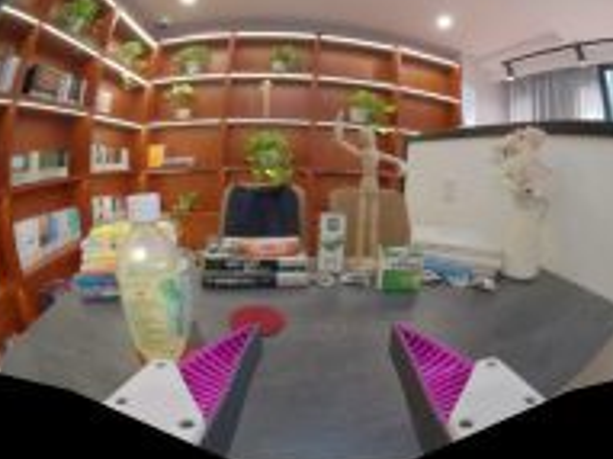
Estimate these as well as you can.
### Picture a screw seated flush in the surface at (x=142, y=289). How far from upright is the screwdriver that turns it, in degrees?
86°.

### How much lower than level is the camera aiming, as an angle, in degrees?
13°.

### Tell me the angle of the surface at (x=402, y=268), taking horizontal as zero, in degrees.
90°.

